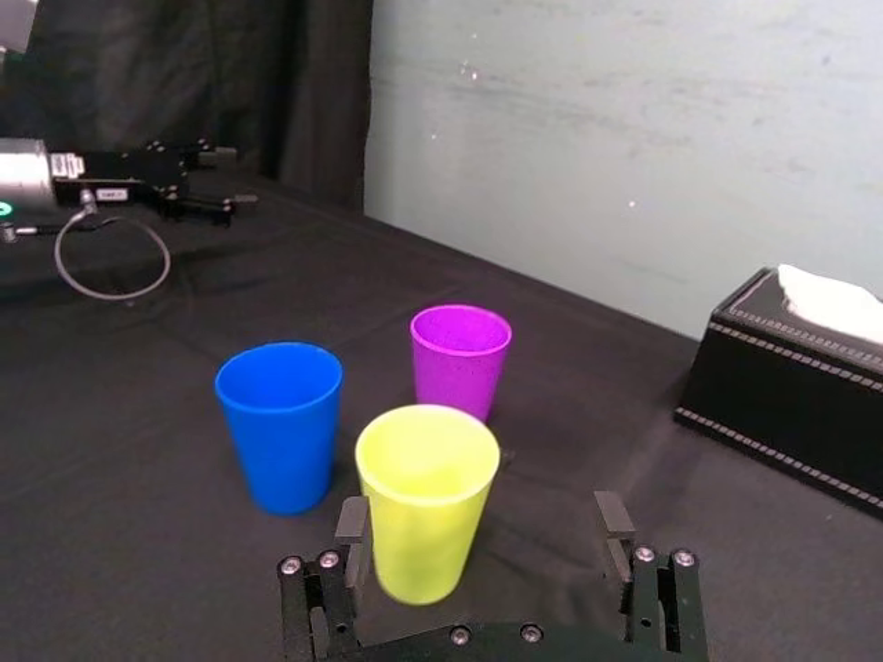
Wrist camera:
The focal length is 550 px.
How much does the blue cup at column 278, row 389 measure along its longest side in centimetres?
Roughly 9.4 centimeters.
Judging from the image, how far is the blue cup at column 278, row 389 from the purple cup at column 446, row 373 in centimetres?
Roughly 10.0 centimeters.
How wide does the blue cup at column 278, row 389 measure in centimetres?
Roughly 5.6 centimeters.
